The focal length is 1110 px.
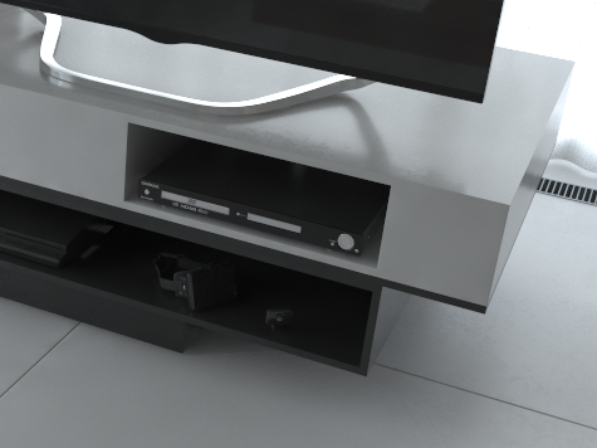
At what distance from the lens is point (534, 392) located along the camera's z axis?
88.5 inches

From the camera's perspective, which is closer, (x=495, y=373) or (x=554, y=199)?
(x=495, y=373)

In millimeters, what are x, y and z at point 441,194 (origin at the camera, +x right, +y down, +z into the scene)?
(230, -48, 1826)

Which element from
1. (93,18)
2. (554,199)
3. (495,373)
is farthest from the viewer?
(554,199)

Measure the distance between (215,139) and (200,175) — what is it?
15 cm

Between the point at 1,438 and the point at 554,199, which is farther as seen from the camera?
the point at 554,199

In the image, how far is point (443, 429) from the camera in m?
2.09

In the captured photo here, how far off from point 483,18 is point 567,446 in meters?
0.80

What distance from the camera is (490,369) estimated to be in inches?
90.6

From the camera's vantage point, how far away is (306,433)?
6.65 ft

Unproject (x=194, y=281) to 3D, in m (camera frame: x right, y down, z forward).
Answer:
(-0.20, 0.11, 2.09)

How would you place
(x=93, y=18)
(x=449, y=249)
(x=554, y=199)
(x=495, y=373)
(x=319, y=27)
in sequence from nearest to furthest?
1. (x=449, y=249)
2. (x=319, y=27)
3. (x=93, y=18)
4. (x=495, y=373)
5. (x=554, y=199)

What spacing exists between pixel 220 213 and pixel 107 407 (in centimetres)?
41

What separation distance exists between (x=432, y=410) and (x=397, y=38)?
0.71 metres

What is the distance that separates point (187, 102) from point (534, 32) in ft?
4.95

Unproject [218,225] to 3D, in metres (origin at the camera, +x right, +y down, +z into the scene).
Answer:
(-0.14, 0.00, 1.99)

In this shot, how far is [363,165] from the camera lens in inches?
73.8

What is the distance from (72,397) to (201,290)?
0.31 m

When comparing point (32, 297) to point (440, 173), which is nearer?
point (440, 173)

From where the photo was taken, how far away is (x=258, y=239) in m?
1.97

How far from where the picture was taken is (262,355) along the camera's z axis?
2.24 m

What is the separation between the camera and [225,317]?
210cm

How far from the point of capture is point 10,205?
2262mm
